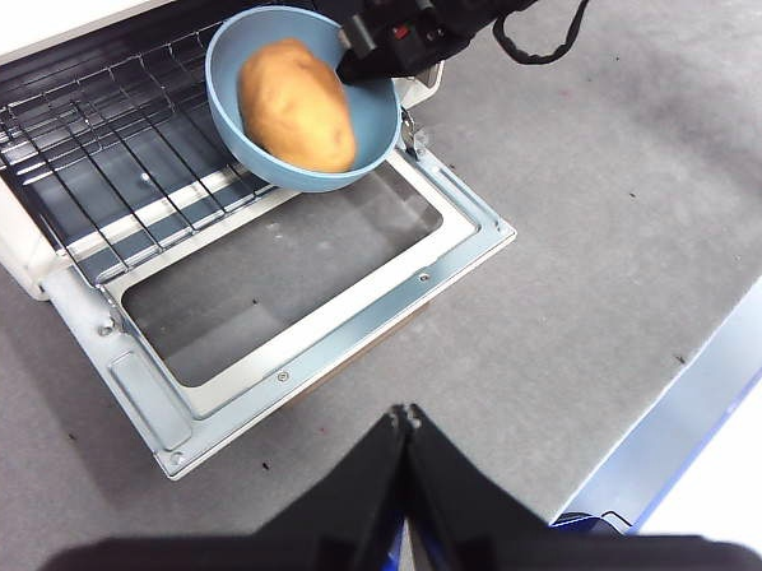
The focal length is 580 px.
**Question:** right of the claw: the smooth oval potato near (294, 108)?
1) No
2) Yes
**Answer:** 1)

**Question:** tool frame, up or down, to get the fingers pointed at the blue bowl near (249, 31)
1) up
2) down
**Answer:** 1)

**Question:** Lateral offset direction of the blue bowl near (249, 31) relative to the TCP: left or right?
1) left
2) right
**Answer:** 1)

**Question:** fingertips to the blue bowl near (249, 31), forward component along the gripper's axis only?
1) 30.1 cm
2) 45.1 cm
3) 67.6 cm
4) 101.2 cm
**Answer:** 1)

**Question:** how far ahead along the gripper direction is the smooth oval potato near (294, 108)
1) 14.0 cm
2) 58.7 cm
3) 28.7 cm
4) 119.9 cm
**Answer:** 3)

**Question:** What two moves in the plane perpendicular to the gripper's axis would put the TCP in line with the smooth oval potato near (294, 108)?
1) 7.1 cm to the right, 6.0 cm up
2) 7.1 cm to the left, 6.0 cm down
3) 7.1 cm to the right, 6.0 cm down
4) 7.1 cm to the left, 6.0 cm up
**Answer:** 4)

